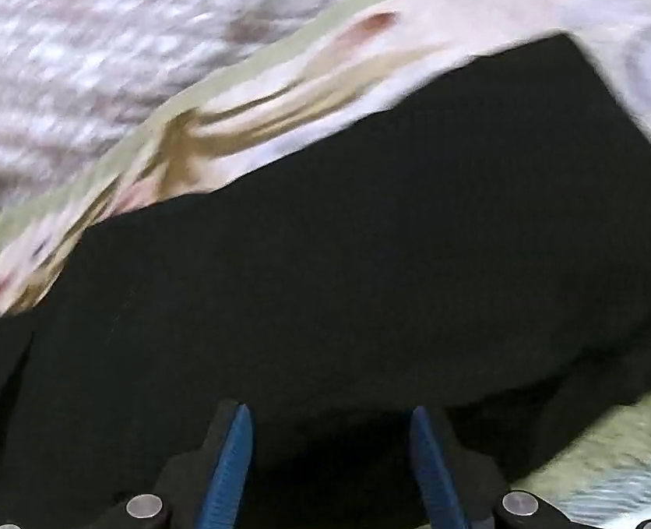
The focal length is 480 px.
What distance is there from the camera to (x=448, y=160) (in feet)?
0.566

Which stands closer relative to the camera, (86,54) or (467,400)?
(467,400)

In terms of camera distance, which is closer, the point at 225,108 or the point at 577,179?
the point at 577,179

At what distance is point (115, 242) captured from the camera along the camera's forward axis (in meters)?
0.242

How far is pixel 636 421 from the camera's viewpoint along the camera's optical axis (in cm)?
11.6

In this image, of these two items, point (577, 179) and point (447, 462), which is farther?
point (577, 179)

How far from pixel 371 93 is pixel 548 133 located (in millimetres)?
159

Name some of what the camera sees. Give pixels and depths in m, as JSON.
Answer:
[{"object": "quilt", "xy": [191, 5], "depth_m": 0.479}, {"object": "black pants", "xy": [371, 269], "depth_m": 0.159}]

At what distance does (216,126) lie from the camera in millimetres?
408

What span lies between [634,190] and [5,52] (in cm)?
70.3

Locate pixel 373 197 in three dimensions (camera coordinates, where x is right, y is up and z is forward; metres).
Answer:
(0.018, 0.025, 0.179)

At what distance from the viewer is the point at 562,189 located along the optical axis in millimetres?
144

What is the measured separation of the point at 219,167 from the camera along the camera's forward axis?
0.354m

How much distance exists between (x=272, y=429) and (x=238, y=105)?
1.111 ft

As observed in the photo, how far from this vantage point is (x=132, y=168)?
0.431 m

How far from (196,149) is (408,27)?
0.668ft

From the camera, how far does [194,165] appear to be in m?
0.386

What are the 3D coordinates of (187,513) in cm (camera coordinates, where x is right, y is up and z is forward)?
(-2.4, -4.3, 7.3)
